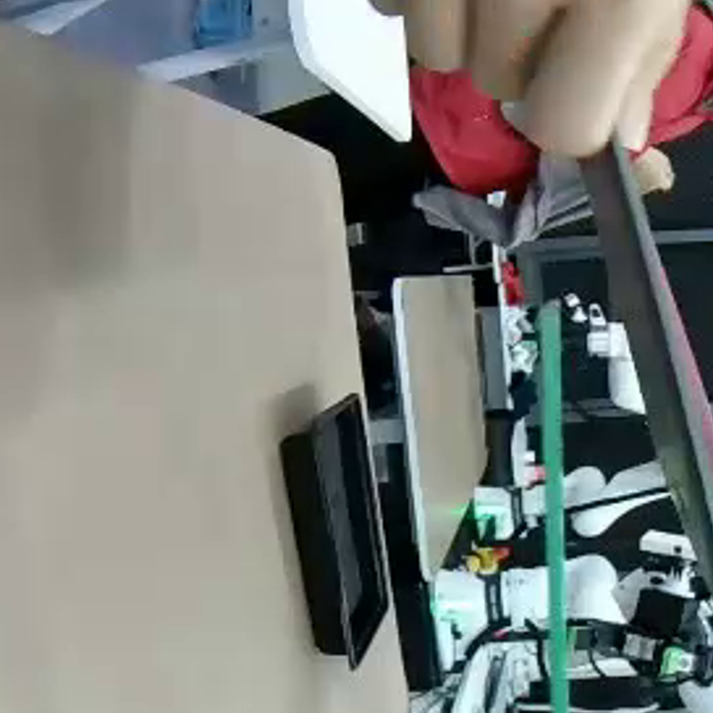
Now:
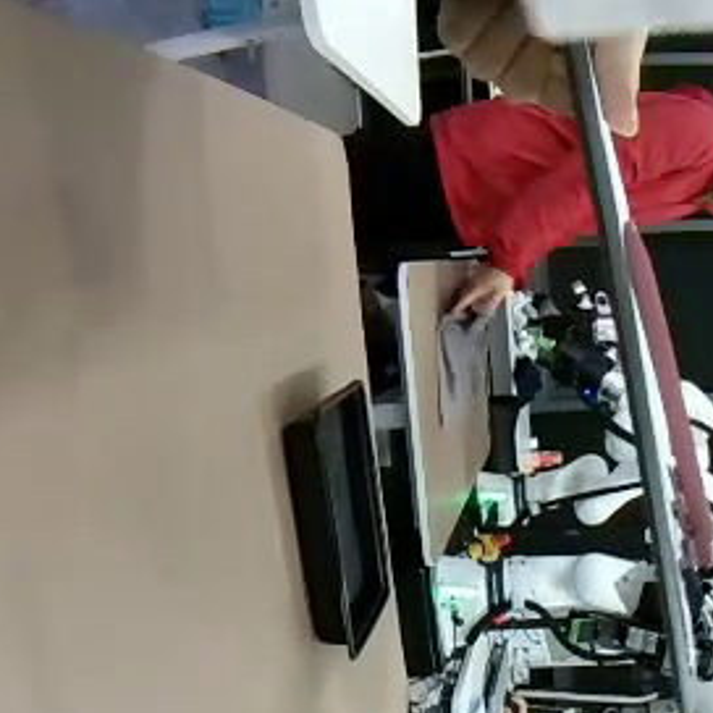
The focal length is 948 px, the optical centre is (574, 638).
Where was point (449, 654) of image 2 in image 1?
[449, 667]
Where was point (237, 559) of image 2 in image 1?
[235, 572]
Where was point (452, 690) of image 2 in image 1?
[452, 704]
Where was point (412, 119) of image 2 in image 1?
[404, 135]
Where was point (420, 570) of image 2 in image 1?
[419, 584]
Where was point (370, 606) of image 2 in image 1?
[370, 618]
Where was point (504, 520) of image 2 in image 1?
[502, 533]
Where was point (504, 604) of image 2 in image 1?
[503, 619]
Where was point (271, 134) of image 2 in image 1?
[262, 151]
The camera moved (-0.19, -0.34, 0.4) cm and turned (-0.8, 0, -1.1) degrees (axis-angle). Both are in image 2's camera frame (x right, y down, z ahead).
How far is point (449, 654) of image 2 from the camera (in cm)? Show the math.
Same point in image 1: (449, 667)
Lens distortion: small
Without the rotation = (449, 667) rotated by (0.8, 0, 1.1) degrees = (449, 651)
Disparity in y = 651 - 654 = -3 px, too small to triangulate
Depth by eye ≈ 198.4 cm
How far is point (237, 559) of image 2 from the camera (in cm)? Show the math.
Same point in image 1: (235, 572)
Lens distortion: too large to triangulate
Depth by eye ≈ 52.7 cm
